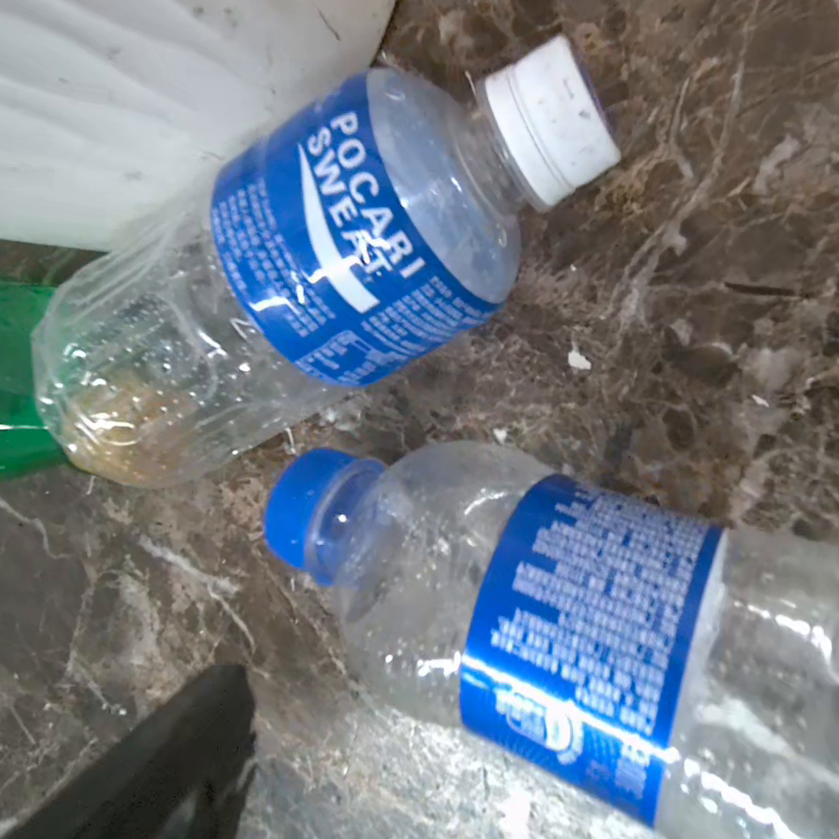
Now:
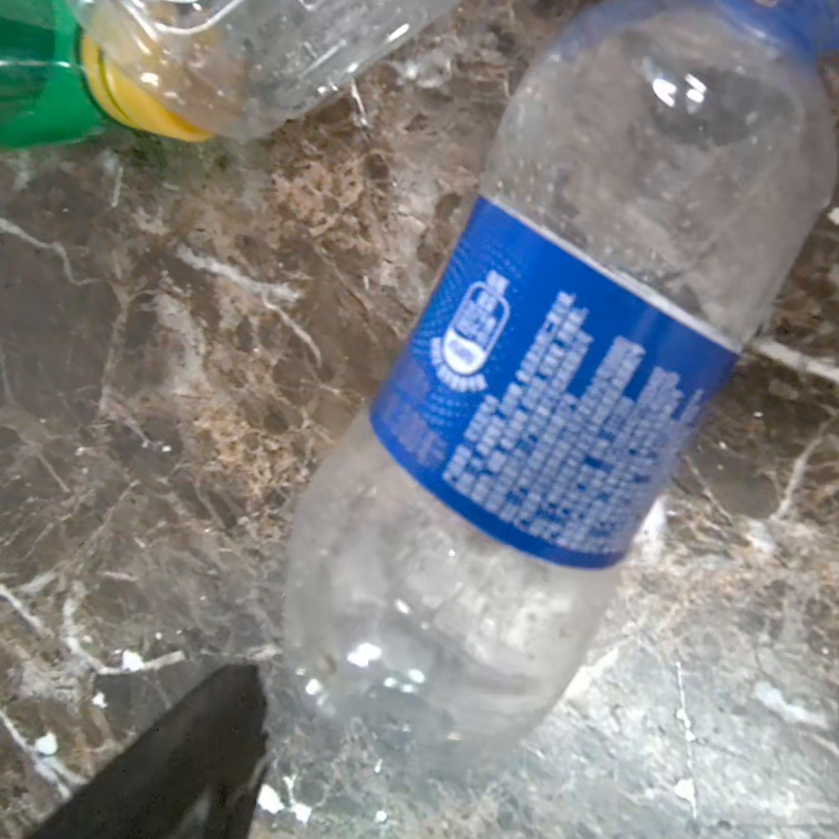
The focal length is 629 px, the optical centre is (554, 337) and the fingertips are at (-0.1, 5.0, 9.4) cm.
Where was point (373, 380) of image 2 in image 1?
[296, 669]
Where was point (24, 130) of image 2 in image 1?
[11, 468]
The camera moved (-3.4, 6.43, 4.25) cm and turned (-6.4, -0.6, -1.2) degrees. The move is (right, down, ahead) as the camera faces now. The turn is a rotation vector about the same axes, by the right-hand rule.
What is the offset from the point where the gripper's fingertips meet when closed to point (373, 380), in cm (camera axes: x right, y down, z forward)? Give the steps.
Match in image 1: (296, 669)
Lens distortion: small, but non-square pixels can throw off triangulation
Estimated depth: about 17.2 cm
Right of the camera = (x - centre x) * depth / focal length = (373 - 554) * 17.2 / 629 = -4.9 cm
Down from the camera = (y - centre y) * depth / focal length = (380 - 337) * 17.2 / 629 = 1.2 cm
Offset = (right, down, depth) - fingertips = (-4.9, 1.2, 17.2) - (-0.1, 5.0, 9.4) = (-4.8, -3.8, 7.8) cm
Between the fingers? no
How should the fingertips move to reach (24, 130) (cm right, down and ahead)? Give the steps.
Match in image 1: (11, 468)
Lens distortion: small, but non-square pixels can throw off triangulation
Estimated depth: about 16.8 cm
Right of the camera: about -14.2 cm
Down from the camera: about -5.2 cm
Offset = (right, down, depth) - fingertips = (-14.2, -5.2, 16.8) - (-0.1, 5.0, 9.4) = (-14.1, -10.2, 7.4) cm
Between the fingers? no
